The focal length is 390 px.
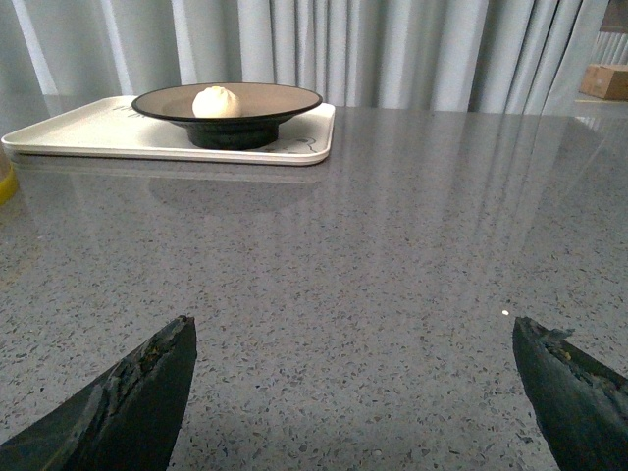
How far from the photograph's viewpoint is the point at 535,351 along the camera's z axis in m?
0.091

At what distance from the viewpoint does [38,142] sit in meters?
0.467

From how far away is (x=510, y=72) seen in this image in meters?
0.644

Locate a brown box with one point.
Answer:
[607, 80]

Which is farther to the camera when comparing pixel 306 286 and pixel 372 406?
pixel 306 286

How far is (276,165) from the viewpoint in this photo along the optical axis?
1.389 feet

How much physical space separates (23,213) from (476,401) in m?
0.357

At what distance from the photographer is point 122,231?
29.5cm

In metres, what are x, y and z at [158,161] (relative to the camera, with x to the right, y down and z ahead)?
(-0.172, -0.087, 0.429)

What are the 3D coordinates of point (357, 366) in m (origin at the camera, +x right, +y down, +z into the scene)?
(0.021, 0.060, 0.186)

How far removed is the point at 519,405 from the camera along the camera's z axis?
0.554 ft

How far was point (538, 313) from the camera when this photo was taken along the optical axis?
0.222m

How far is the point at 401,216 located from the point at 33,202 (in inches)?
12.47

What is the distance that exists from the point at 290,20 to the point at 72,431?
67.8cm

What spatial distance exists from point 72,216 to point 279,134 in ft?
0.910

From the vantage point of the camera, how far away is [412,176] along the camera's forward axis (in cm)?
40.5

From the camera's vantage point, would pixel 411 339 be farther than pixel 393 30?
No

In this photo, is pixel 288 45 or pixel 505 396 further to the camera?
pixel 288 45
